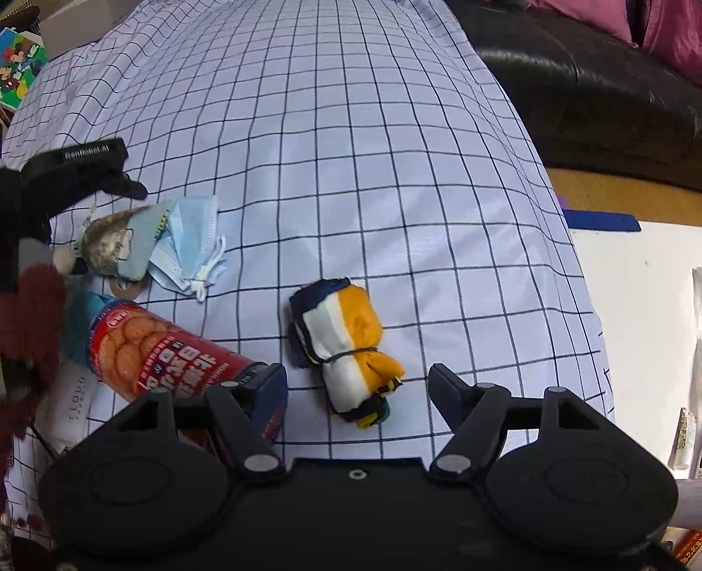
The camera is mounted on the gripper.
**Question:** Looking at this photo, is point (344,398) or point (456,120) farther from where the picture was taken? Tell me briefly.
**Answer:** Point (456,120) sits farther back.

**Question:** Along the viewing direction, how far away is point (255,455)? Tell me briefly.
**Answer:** I'd estimate 6.4 cm.

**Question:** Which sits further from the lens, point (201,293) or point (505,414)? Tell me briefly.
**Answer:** Point (201,293) is more distant.

